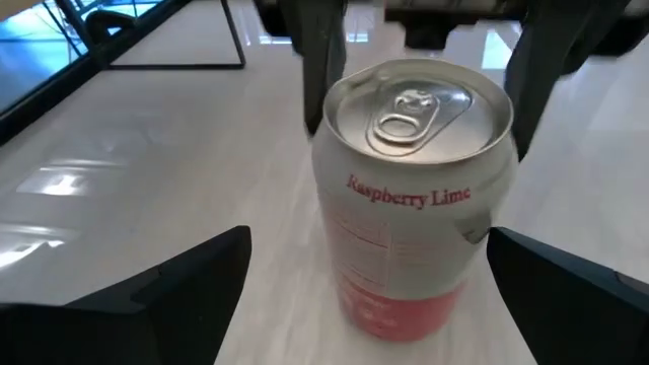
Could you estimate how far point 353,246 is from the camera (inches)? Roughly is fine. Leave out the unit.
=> 4
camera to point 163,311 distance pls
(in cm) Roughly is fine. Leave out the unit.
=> 6
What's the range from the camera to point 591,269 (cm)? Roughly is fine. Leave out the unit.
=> 7
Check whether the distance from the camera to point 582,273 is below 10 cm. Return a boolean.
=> True
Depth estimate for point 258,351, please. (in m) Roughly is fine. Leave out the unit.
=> 0.17
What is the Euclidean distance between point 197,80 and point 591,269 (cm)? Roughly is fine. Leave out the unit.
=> 40
